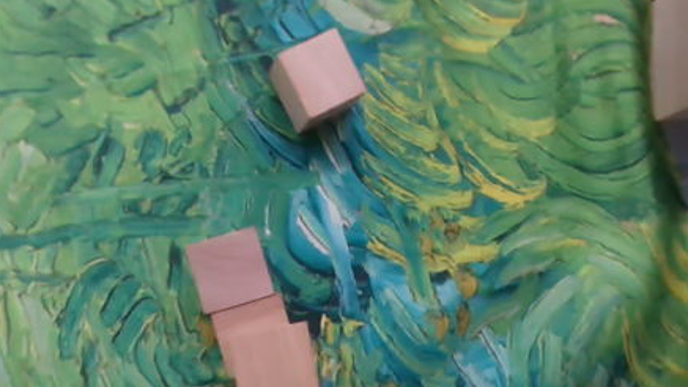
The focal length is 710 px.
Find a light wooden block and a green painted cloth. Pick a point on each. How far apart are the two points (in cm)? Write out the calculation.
Light wooden block: at (268, 353), depth ~ 27.0 cm
Green painted cloth: at (68, 139), depth ~ 30.9 cm
Difference in the image plane ~ 12.7 cm
Depth difference = 30.9 - 27.0 = 3.9 cm
Total distance = sqrt(difference in the image plane**2 + depth difference**2) = sqrt(12.7**2 + 3.9**2) = 13.3 cm
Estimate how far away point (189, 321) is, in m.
0.318
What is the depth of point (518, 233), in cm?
35.5
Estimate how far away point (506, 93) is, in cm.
35.6
